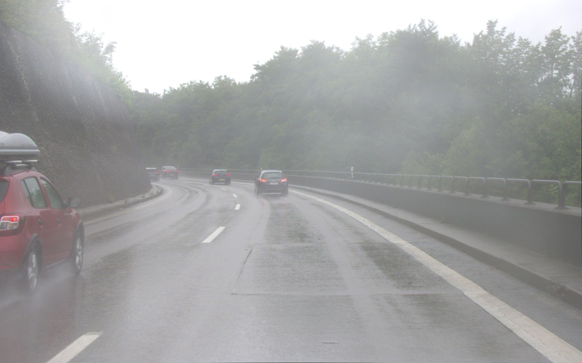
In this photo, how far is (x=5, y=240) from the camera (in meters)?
10.7

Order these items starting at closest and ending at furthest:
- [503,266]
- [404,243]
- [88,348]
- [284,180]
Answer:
[88,348] < [503,266] < [404,243] < [284,180]

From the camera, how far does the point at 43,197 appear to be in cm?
1075

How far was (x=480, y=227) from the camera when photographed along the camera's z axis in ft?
70.3

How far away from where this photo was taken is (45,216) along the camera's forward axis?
41.5ft

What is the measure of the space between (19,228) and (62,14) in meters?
32.6

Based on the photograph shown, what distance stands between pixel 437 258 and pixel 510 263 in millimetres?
2262

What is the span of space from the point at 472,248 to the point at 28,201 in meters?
8.74

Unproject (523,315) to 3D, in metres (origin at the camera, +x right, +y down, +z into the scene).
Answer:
(2.40, 1.41, 10.66)

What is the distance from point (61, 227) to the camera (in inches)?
516

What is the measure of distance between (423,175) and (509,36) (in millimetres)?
17436

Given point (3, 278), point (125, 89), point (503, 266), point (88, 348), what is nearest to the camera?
point (88, 348)

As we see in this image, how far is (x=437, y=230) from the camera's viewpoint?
74.2 ft

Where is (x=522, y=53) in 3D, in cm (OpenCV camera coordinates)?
(995, -530, 4427)

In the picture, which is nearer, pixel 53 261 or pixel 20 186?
pixel 20 186

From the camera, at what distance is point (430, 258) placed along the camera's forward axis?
1709 centimetres

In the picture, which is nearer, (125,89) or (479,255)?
(479,255)

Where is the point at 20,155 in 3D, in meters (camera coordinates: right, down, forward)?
(-2.77, -0.22, 10.70)

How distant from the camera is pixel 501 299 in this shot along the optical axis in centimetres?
1198

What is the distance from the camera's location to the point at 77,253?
44.0 ft

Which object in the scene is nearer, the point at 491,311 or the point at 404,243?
the point at 491,311

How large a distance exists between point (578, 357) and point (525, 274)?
571 cm

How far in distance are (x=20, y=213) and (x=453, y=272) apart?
6883 mm
